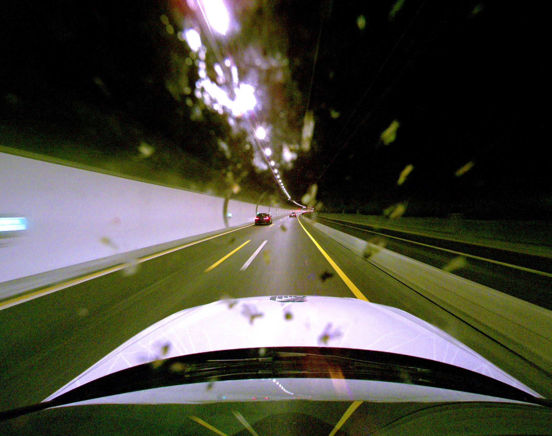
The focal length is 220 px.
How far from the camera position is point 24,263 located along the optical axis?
6000mm

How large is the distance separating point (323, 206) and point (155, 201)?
216ft

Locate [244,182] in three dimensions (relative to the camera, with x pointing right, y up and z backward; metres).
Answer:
(-3.70, 4.13, -26.06)

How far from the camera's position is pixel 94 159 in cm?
765

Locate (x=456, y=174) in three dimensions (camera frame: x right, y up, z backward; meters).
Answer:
(10.34, 2.44, -12.29)

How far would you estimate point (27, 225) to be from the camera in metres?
6.18

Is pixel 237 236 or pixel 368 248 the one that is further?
pixel 237 236

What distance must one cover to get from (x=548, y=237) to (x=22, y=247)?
16.8 m

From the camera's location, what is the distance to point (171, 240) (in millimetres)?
12920

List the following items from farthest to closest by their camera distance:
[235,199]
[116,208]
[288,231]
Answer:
[235,199]
[288,231]
[116,208]

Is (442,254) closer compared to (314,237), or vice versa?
(442,254)

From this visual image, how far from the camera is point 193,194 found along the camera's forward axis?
15793 mm

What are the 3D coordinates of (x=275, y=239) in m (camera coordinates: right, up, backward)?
(-0.05, -1.19, -12.89)

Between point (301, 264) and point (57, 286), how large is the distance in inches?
222

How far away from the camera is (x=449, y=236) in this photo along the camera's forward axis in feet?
38.2

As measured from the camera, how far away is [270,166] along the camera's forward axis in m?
27.3

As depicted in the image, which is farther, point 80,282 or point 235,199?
point 235,199

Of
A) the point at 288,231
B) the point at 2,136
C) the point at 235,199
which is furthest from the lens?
the point at 235,199

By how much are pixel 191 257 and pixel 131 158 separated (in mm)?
4840

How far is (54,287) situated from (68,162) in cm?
385

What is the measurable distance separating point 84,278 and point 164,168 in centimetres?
711

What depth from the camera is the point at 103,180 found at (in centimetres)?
836

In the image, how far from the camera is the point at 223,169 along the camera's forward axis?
1832cm
